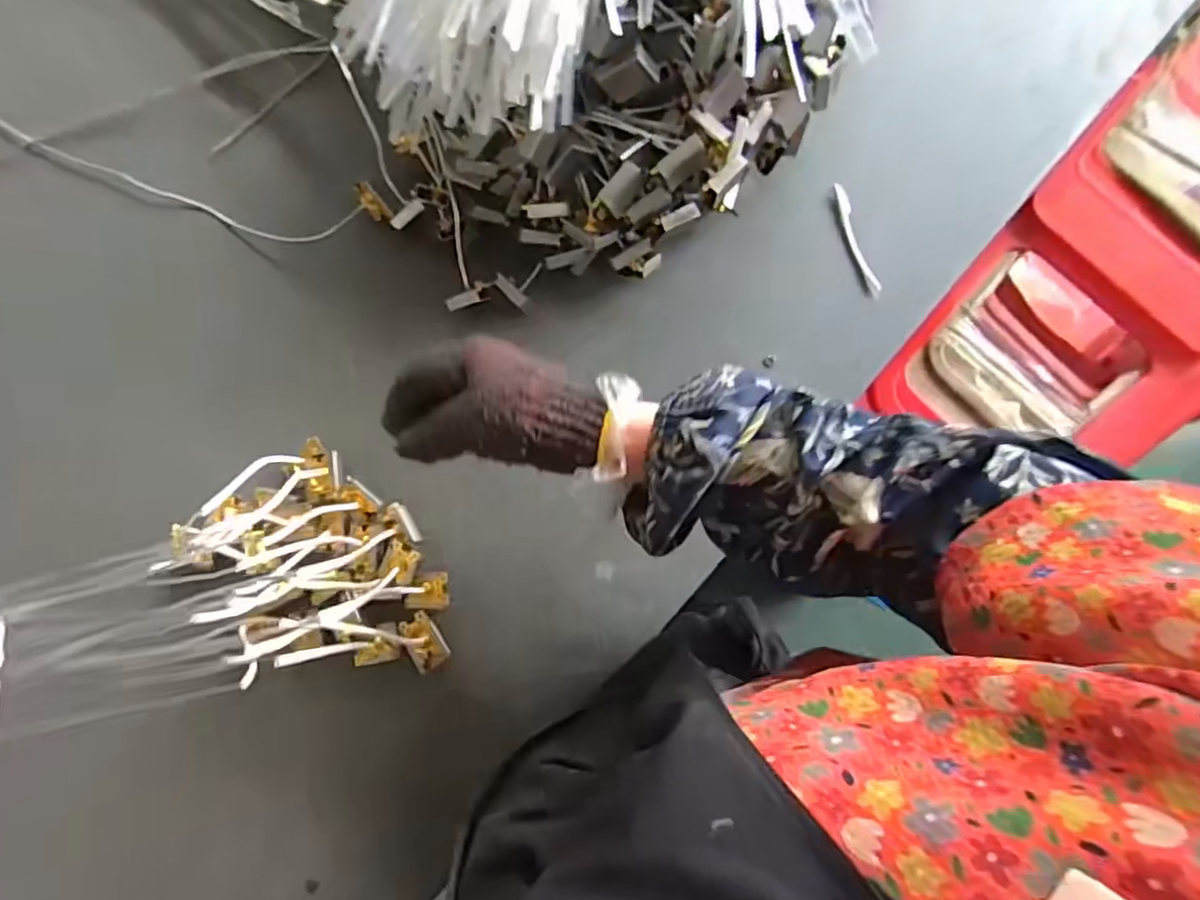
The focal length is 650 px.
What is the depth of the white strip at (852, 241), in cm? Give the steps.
Endpoints: (833, 184), (875, 298)
Physical size: about 10.5 cm
Size in pixels = sqrt((875 - 833)^2 + (298 - 184)^2) = 121 px
Depth = focal length * physical size / size in pixels = 650 * 10.5 / 121 = 56.4 cm
